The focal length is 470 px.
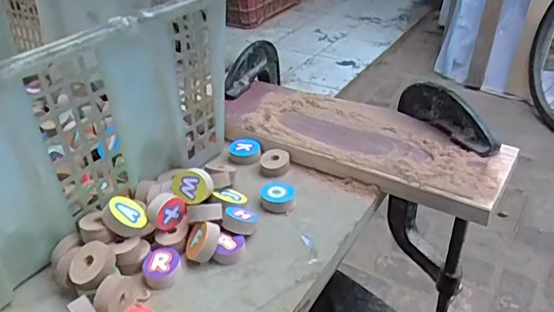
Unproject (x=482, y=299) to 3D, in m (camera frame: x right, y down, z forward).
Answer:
(0.538, 0.375, 1.243)

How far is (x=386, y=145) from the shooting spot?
443 millimetres

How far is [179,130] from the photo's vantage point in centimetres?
43.1

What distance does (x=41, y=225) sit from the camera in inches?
13.90

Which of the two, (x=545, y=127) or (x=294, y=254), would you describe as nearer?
(x=294, y=254)

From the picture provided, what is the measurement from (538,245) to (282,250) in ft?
4.107

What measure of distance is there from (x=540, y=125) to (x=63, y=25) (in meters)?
1.964

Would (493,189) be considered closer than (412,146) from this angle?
Yes

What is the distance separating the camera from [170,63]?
0.389m

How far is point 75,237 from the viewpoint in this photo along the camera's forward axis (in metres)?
0.358

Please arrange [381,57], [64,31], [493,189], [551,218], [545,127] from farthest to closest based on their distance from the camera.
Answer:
1. [381,57]
2. [545,127]
3. [551,218]
4. [64,31]
5. [493,189]

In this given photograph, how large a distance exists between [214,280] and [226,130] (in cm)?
18.8

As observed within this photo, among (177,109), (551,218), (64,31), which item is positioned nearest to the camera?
(177,109)

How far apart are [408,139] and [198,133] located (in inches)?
7.88

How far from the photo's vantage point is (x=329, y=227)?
38.4 cm

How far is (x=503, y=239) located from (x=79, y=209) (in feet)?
4.276

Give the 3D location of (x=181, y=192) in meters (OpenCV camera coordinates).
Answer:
(-0.078, 0.030, 0.390)

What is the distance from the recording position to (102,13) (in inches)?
21.71

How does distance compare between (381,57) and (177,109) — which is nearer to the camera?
(177,109)

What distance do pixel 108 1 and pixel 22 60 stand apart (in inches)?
11.34

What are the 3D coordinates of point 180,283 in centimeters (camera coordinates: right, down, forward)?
(-7.1, 9.4, 34.9)

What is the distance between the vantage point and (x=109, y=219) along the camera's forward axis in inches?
13.73

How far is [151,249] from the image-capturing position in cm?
37.0
